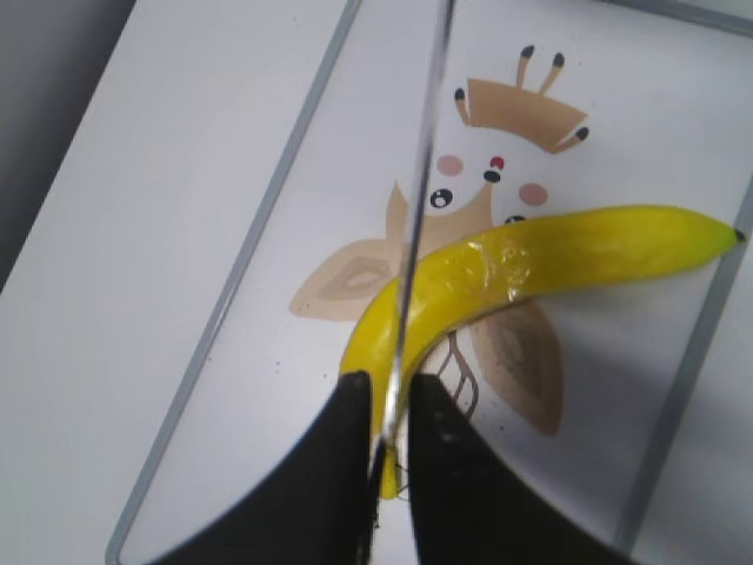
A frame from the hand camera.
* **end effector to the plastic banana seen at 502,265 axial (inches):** 5.1
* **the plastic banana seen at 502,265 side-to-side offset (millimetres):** right: 49
